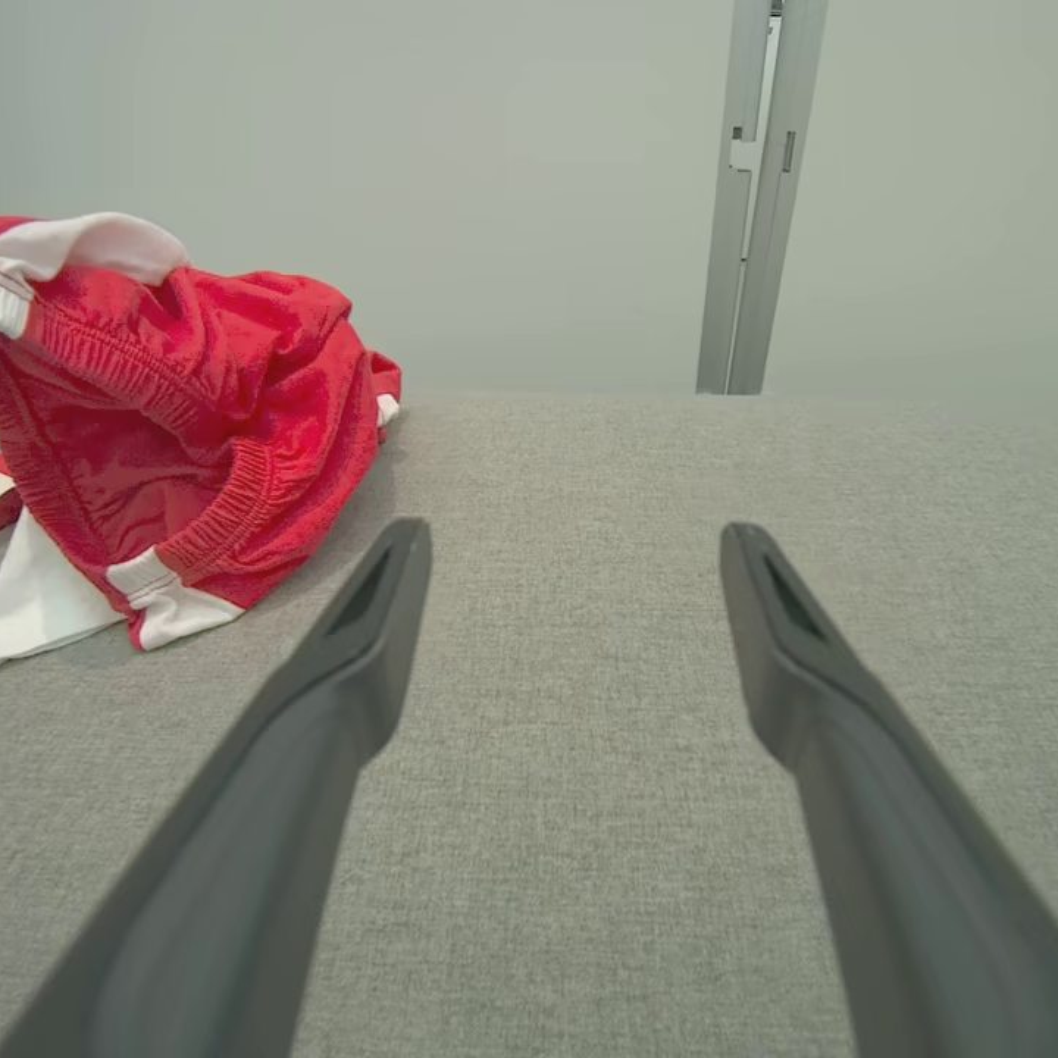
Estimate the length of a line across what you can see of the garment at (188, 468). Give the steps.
Actual span ≈ 15.5 cm
Endpoints: (110, 214), (234, 617)
Apparent span = sqrt((234 - 110)^2 + (617 - 214)^2) = 422 px
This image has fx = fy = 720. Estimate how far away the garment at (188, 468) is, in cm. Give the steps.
Distance = focal length * actual span / apparent span = 720 * 15.5 / 422 = 26.4 cm
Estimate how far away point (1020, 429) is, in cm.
41.9
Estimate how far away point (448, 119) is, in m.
0.666
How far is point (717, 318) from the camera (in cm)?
75.0
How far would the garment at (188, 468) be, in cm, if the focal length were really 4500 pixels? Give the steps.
Distance = focal length * actual span / apparent span = 4500 * 15.5 / 422 = 165.3 cm
